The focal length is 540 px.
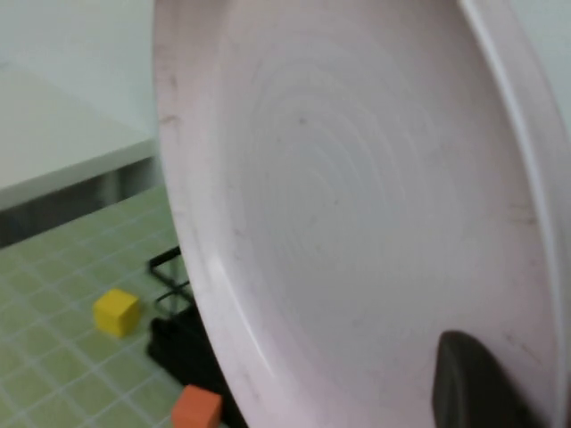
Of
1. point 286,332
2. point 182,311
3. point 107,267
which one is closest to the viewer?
point 286,332

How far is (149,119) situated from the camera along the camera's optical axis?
891 millimetres

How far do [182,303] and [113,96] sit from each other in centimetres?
46.3

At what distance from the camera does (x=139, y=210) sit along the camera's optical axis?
779 millimetres

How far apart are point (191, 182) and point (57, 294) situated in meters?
0.468

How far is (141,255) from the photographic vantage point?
2.287 ft

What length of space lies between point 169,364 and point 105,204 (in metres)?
0.489

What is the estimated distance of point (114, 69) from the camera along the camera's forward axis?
2.915ft

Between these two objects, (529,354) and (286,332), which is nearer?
(529,354)

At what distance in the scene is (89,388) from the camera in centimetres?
52.4

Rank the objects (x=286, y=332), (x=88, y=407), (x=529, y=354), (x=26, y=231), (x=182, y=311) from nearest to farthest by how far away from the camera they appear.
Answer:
1. (x=529, y=354)
2. (x=286, y=332)
3. (x=88, y=407)
4. (x=182, y=311)
5. (x=26, y=231)

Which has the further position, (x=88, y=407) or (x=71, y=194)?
(x=71, y=194)

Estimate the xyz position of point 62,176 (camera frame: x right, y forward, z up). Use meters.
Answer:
(-0.322, 0.794, 0.071)

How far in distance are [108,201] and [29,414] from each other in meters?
0.513

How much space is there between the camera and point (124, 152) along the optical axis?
863 mm

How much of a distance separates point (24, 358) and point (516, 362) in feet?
1.790

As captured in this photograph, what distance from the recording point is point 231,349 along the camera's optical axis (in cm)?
22.0

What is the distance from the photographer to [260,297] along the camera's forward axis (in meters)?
0.217

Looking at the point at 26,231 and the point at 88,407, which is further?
the point at 26,231

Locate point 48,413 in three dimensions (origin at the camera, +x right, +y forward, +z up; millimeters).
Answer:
(-214, 497, -171)

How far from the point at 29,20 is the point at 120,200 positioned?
0.349 meters

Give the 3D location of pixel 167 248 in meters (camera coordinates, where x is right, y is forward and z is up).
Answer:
(-0.154, 0.714, -0.030)

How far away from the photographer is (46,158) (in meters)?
0.797
